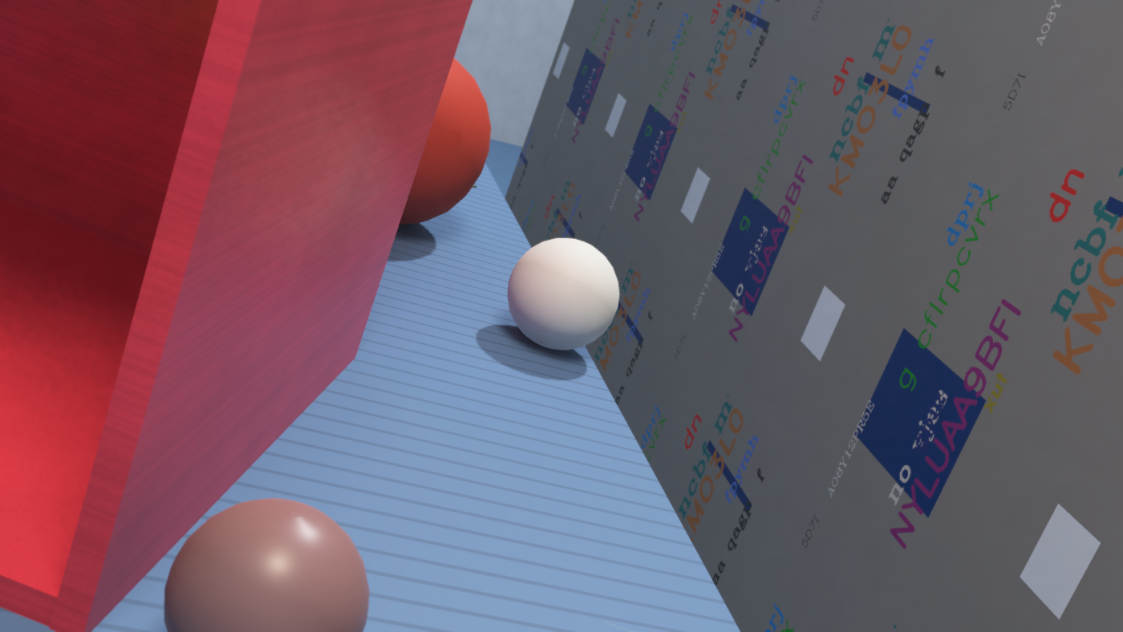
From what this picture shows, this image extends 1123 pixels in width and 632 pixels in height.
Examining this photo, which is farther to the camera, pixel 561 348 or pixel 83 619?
pixel 561 348

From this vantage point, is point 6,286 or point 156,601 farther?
point 6,286

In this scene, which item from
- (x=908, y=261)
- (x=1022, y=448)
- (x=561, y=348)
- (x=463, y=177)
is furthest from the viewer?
(x=908, y=261)

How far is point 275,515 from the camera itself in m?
0.23

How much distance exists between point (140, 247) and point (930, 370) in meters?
0.52

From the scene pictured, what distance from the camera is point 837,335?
2.956ft

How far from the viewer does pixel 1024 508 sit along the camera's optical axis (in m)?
0.68

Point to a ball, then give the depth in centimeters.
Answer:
(563, 293), 45.2 centimeters

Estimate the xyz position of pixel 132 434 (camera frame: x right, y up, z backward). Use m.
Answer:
(-0.073, -0.020, -0.226)

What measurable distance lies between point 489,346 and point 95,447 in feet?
0.60

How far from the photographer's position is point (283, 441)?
0.34m

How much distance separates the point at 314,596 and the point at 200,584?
1.9 centimetres

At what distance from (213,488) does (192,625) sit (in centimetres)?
7.1

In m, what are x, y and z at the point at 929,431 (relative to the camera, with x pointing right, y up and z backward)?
(0.215, -0.067, -0.774)

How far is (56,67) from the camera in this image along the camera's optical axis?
0.39 meters

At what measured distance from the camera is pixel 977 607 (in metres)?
0.69

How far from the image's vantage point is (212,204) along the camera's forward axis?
21.8 cm

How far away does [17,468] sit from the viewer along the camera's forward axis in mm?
271
